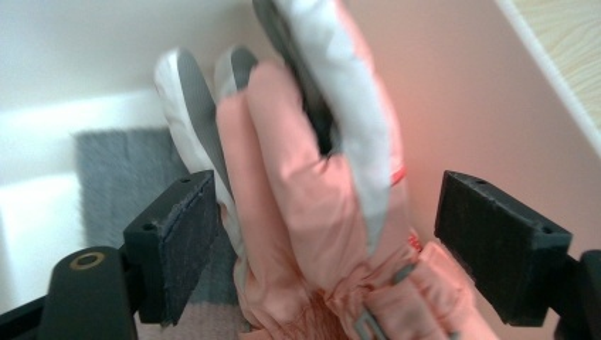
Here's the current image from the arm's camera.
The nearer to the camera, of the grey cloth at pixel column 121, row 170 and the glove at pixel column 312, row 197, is the glove.
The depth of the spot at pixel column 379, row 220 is 3 in.
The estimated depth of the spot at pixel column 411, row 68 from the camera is 6 in.
